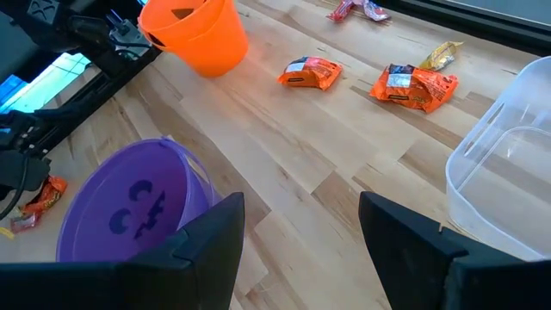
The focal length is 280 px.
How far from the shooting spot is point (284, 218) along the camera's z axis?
313mm

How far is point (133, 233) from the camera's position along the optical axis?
12.73 inches

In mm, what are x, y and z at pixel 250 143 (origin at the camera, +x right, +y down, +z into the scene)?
(-42, -18, 381)

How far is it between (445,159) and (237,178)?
9.33 inches

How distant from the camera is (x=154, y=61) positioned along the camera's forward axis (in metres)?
0.58

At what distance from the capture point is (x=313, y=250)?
0.935ft

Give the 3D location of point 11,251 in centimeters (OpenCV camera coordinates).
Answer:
(-44.3, 15.6, 45.5)

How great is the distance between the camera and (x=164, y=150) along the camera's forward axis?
0.28 metres

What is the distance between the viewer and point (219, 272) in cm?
7.4

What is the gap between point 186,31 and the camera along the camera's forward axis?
1.255ft

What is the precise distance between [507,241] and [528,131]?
110mm

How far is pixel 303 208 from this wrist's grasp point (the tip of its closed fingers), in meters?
0.20

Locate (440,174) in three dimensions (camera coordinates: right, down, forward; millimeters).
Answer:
(155, 18, 275)

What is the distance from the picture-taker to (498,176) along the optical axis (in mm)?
255

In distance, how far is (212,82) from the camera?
475mm

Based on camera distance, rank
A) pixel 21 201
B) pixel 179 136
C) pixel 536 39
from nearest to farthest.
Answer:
1. pixel 536 39
2. pixel 179 136
3. pixel 21 201

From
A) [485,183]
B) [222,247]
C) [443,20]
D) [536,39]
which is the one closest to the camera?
[222,247]

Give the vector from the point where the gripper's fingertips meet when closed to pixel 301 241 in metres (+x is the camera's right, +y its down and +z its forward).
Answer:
(0.010, 0.070, 0.184)

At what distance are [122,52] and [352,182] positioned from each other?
55.9cm

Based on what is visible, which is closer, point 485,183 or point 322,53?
point 485,183

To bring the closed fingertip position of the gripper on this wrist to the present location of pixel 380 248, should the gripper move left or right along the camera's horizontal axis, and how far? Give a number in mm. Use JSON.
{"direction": "right", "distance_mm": 21}

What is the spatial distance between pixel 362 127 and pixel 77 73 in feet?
2.31

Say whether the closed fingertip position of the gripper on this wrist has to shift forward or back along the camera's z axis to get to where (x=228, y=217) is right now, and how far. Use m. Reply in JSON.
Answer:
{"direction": "back", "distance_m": 0.028}

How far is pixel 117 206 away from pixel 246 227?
144mm

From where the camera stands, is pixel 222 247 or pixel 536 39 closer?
pixel 222 247

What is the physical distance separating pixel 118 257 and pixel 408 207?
0.31 meters
